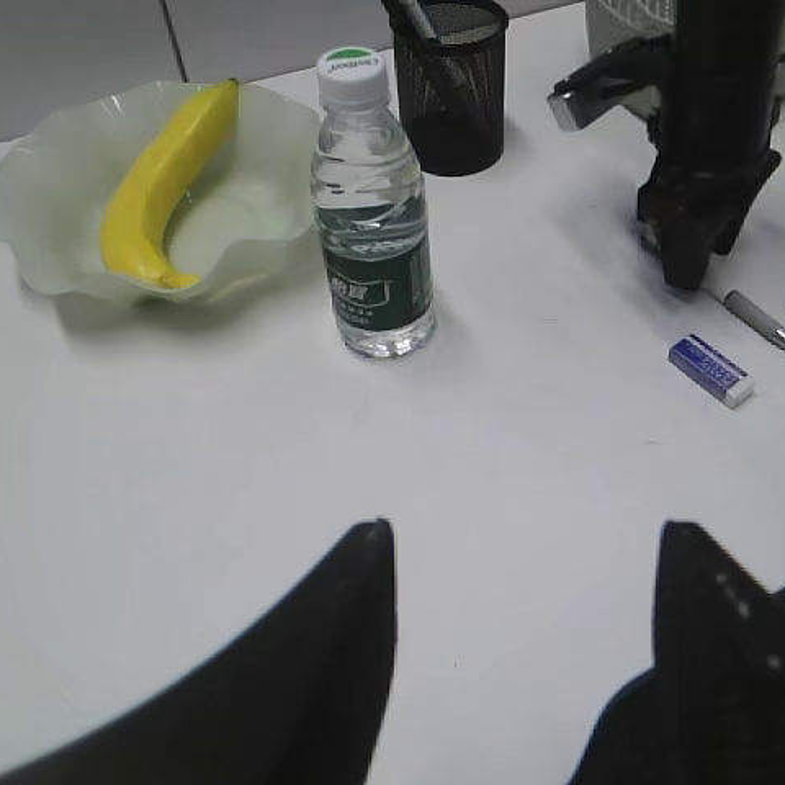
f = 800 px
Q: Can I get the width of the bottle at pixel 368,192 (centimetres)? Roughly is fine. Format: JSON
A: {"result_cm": 5}
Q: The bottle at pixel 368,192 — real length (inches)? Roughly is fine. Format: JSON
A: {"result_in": 7}
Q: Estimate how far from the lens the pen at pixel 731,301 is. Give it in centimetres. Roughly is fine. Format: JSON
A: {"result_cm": 51}
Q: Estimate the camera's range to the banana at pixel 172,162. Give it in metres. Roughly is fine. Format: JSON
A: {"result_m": 0.53}
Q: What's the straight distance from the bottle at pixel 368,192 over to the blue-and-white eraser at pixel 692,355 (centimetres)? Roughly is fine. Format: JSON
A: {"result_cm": 21}
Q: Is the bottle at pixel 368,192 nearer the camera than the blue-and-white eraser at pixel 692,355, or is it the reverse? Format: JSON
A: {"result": "bottle"}
